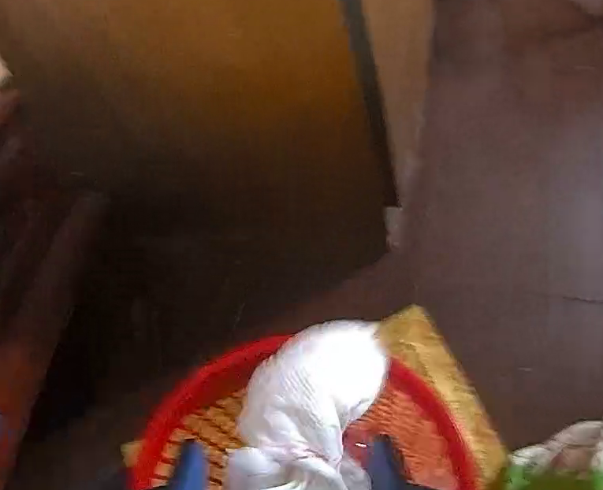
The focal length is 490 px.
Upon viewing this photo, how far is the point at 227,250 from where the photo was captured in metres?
0.83

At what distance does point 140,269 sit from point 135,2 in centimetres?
51.8

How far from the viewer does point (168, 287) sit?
818mm

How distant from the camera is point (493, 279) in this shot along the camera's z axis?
2.220 feet

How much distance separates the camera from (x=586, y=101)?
850 millimetres

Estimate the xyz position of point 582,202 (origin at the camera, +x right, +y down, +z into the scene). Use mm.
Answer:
(468, -89, 715)

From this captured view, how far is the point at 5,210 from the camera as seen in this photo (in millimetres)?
523

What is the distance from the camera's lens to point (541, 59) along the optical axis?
952 mm

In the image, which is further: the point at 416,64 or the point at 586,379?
the point at 416,64

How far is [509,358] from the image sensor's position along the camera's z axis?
1.968 feet

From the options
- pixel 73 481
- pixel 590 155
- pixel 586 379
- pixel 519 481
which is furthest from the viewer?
pixel 590 155

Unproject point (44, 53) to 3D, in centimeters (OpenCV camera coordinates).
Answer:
(-32.3, -26.1, 53.1)

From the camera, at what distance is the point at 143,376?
2.376 ft

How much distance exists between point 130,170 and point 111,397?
1.194 feet

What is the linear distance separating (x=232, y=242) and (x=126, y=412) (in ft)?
1.09

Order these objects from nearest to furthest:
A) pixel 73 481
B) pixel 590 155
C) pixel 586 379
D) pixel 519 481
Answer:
pixel 519 481
pixel 586 379
pixel 73 481
pixel 590 155

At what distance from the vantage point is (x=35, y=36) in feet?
1.67

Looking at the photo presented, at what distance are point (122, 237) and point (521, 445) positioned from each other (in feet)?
2.50

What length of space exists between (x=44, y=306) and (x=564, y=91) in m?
1.02

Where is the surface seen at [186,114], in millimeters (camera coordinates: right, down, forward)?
(-143, -169, 591)

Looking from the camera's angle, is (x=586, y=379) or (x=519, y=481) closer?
(x=519, y=481)

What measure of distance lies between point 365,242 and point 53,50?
1.698 ft

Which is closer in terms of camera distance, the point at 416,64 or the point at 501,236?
the point at 501,236
